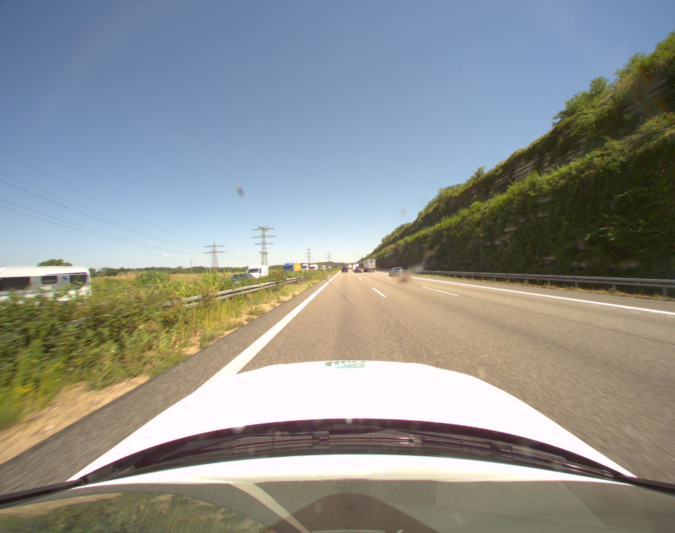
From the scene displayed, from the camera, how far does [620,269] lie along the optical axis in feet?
50.9

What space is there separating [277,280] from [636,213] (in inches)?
834

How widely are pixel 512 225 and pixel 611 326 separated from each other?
75.5 ft

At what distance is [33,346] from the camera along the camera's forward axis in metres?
3.51

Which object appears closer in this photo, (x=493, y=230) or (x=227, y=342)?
(x=227, y=342)

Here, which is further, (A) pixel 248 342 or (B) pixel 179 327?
(B) pixel 179 327

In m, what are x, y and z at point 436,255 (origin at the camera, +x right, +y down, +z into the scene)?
(15.85, -1.61, 42.70)

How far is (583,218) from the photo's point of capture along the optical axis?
57.6 ft

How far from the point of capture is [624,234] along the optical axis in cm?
1404

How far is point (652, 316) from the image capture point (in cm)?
710

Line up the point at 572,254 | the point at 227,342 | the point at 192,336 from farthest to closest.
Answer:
1. the point at 572,254
2. the point at 192,336
3. the point at 227,342

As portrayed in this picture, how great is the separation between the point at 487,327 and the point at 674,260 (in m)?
14.3

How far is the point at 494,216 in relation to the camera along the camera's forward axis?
28.5 m

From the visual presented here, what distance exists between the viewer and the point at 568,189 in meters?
19.4

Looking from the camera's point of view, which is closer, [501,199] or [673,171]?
[673,171]

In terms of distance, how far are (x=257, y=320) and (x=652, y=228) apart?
1961cm

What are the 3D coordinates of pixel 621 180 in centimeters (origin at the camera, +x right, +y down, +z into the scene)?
(1715, -510, 1550)

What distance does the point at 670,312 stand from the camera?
7410 mm

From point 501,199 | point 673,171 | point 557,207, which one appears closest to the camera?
point 673,171

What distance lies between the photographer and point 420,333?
5.82 meters

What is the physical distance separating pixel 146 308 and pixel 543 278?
20916mm

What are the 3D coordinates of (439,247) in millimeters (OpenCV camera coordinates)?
(16383, -2945, 42571)

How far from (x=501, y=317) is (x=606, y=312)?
341cm
